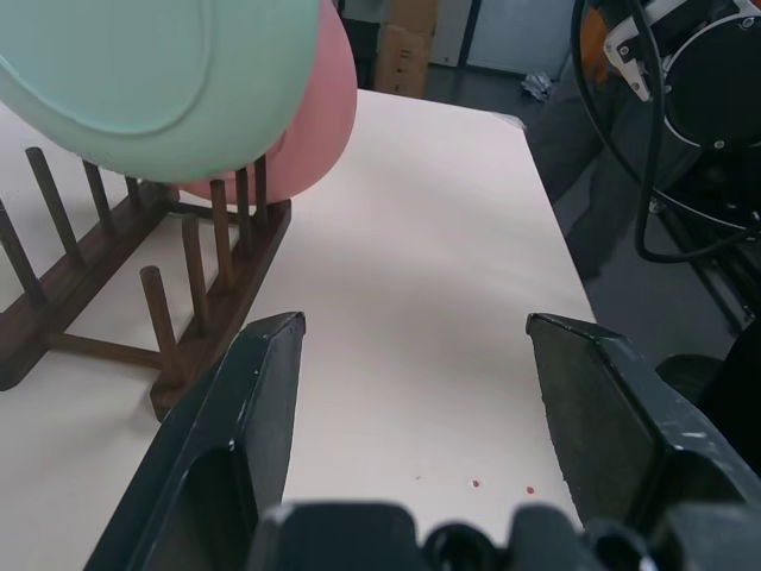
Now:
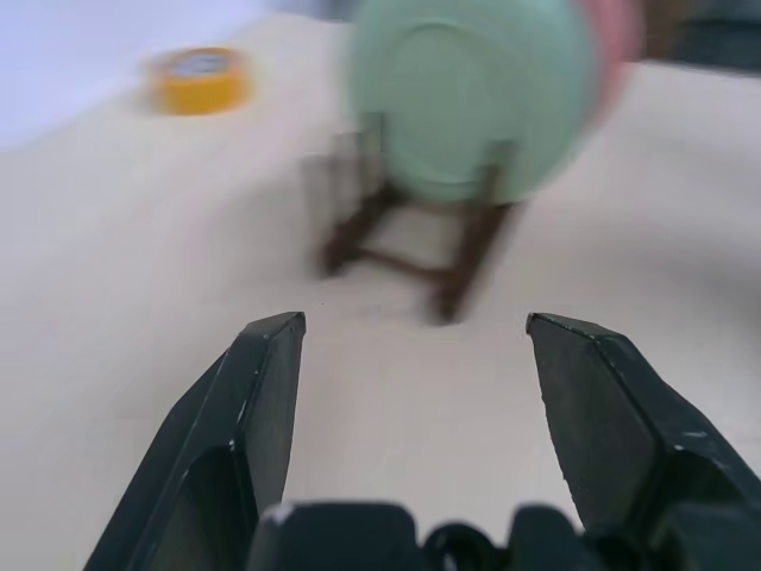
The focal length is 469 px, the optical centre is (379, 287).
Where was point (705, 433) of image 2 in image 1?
on the gripper
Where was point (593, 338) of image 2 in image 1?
on the gripper
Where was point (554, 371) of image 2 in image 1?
on the gripper
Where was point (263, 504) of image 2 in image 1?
on the gripper
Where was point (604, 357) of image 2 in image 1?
on the gripper
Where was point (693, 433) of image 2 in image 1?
on the gripper
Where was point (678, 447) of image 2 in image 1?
on the gripper
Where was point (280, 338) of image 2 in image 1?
on the gripper
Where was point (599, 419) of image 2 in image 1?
on the gripper
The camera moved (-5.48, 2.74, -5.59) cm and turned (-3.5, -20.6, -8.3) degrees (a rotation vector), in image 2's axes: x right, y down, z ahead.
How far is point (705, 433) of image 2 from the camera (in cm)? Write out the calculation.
In image 1: it moves with the camera, so can't triangulate
Depth ≈ 6.3 cm
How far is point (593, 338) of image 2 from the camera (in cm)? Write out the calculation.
In image 1: it moves with the camera, so can't triangulate
Depth ≈ 7.9 cm
